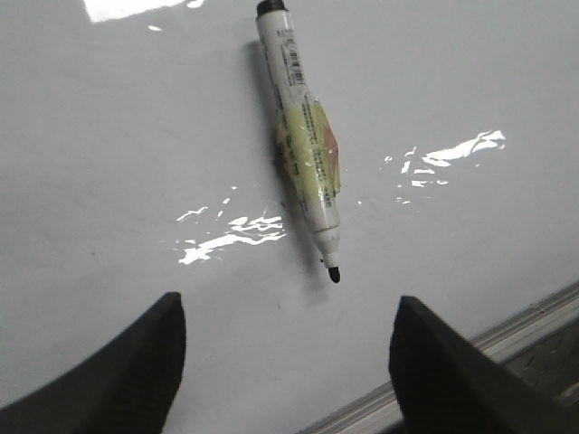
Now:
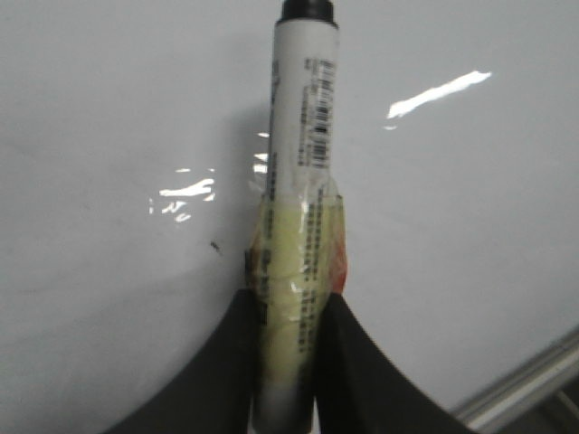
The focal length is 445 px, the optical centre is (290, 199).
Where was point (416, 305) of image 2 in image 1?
[425, 269]
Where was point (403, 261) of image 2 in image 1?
[415, 237]
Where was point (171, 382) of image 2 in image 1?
on the gripper
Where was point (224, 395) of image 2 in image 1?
on the gripper
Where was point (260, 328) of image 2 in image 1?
on the gripper
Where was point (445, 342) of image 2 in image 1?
[447, 298]
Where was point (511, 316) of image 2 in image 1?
[497, 283]
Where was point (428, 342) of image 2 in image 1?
[434, 297]
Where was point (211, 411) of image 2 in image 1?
on the gripper
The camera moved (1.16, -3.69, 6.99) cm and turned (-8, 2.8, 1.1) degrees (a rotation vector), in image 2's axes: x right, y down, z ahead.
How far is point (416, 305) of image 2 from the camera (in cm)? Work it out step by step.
Match in image 1: (425, 269)
Lens distortion: small
Without the rotation = (425, 269) rotated by (8, -2.8, -1.1) degrees = (401, 203)
Parallax in y = 203 - 305 = -102 px
Pixels from centre = 203 - 199 = 4 px
Depth = (focal length * move down - pixels from centre * move ahead) / parallax = (445 * (-3.69) - 4 * 6.99) / (-102) = (-1642.05 - 27.96) / (-102) = -1670.01 / (-102) = 16.4 cm
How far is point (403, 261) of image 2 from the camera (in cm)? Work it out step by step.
Match in image 1: (415, 237)
Lens distortion: small
Without the rotation = (415, 237) rotated by (8, -2.8, -1.1) degrees = (392, 172)
Parallax in y = 172 - 261 = -89 px
Pixels from centre = 172 - 199 = -27 px
Depth = (focal length * move down - pixels from centre * move ahead) / parallax = (445 * (-3.69) - (-27) * 6.99) / (-89) = (-1642.05 - (-188.73)) / (-89) = -1453.32 / (-89) = 16.3 cm
